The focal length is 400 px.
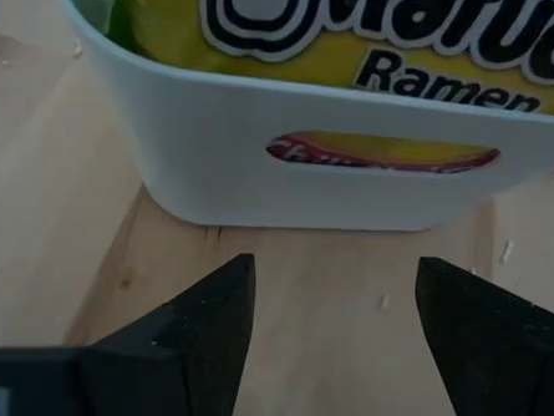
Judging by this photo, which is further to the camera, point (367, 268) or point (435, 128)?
point (367, 268)

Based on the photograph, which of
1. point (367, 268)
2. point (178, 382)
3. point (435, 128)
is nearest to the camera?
point (178, 382)

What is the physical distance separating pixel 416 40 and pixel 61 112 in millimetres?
139

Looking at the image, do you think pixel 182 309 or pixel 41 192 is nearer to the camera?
pixel 182 309

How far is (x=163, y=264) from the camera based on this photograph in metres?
0.139

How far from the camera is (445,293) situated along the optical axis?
0.085m

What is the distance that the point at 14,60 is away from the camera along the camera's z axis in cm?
16.2

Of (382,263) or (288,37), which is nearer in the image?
(288,37)

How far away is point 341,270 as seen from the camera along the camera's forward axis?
149 millimetres

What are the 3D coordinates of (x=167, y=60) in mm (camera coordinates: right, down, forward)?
(-17, -23, 65)

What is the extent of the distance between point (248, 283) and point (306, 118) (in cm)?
4.2

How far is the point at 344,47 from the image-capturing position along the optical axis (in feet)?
0.214

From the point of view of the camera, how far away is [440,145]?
0.286 feet

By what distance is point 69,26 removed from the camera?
17.4 cm

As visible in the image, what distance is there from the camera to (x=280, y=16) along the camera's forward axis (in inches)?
2.39

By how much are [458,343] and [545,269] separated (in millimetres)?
118

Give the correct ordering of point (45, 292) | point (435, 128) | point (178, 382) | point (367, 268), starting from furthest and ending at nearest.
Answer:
point (367, 268) > point (45, 292) > point (435, 128) > point (178, 382)

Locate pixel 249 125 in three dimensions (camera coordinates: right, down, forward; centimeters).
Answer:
(-0.5, -1.6, 7.9)

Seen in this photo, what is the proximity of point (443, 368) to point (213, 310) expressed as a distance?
0.054 meters

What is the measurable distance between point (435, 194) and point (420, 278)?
0.099ft

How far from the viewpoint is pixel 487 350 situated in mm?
70

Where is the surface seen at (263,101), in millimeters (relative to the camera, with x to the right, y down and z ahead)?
(-2, -19, 72)

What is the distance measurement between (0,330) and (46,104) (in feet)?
0.271
